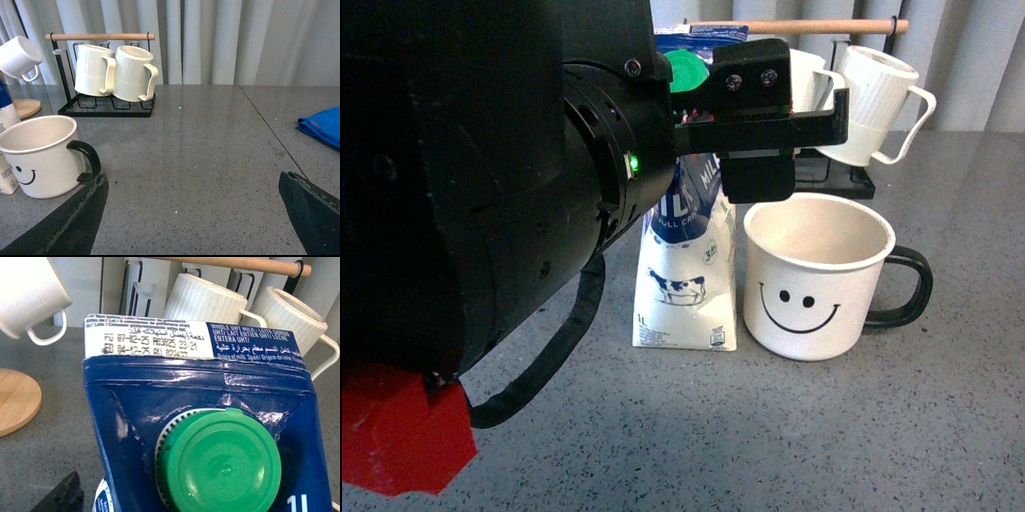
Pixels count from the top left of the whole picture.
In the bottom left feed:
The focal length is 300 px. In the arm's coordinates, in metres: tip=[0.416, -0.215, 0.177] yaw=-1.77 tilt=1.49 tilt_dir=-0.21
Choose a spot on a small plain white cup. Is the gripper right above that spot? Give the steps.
Small plain white cup: at (18, 287)
Where the gripper would land: (170, 475)
Error right in the image ~ -0.115 m
Error up in the image ~ 0.191 m
Image right, in the arm's axes = (cos(yaw), sin(yaw)) = (cos(-1.77), sin(-1.77)) = (-0.198, -0.980)
Image up, in the arm's axes = (-sin(yaw), cos(yaw)) = (0.980, -0.198)
Move = error right * image right + error up * image up = -0.115 * (-0.198, -0.980) + 0.191 * (0.980, -0.198) = (0.210, 0.075) m
Target = tip + move = (0.416, -0.215) + (0.210, 0.075) = (0.626, -0.140) m
Length of the move = sqrt(0.210**2 + 0.075**2) = 0.223 m
Lined up (within 0.02 m)? 0.223 >= 0.02, so no
